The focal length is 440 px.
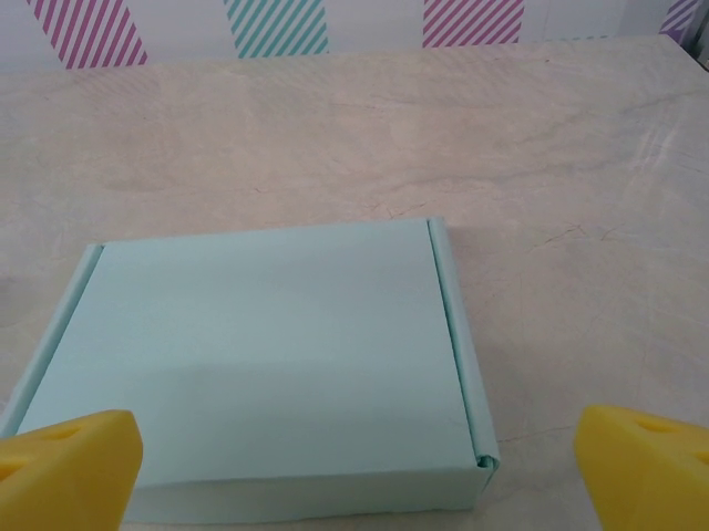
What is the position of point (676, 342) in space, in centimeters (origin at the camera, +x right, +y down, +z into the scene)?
(13.8, 3.2, 18.2)

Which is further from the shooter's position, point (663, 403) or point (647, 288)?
point (647, 288)

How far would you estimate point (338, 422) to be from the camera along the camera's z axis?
0.422 ft

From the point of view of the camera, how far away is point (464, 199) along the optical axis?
0.822 ft

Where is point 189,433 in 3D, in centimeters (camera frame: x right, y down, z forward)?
(-4.8, 5.0, 13.0)

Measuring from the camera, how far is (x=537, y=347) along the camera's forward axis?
185mm

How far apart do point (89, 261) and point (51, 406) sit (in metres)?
0.065

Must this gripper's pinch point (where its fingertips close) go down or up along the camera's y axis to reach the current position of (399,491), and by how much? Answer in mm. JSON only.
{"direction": "down", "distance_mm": 32}

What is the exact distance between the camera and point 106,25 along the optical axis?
39.6cm

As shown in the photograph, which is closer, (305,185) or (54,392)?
(54,392)

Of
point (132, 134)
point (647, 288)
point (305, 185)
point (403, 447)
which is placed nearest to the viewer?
point (403, 447)

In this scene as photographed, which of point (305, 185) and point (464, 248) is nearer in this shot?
point (464, 248)

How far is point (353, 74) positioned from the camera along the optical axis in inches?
14.29

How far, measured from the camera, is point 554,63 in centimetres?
35.0

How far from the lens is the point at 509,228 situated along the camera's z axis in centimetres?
23.2

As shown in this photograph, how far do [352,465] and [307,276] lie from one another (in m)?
0.071

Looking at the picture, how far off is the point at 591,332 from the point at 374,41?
0.330 m

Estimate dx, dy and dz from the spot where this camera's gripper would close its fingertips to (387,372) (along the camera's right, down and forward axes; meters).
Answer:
(0.010, -0.002, 0.045)

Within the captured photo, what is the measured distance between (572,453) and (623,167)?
0.183m

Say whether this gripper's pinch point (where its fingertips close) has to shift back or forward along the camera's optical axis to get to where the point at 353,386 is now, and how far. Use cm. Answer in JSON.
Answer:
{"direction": "forward", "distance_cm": 4.3}

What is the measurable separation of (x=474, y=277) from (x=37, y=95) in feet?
1.347

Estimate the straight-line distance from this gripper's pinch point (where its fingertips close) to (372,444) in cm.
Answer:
3.5

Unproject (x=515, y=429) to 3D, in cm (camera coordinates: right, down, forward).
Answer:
(6.3, 6.2, 16.4)

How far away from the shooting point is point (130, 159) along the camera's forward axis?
0.305m

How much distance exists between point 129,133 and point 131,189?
7.4cm

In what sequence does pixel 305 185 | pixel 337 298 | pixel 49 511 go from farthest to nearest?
pixel 305 185, pixel 337 298, pixel 49 511

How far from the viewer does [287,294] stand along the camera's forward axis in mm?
160
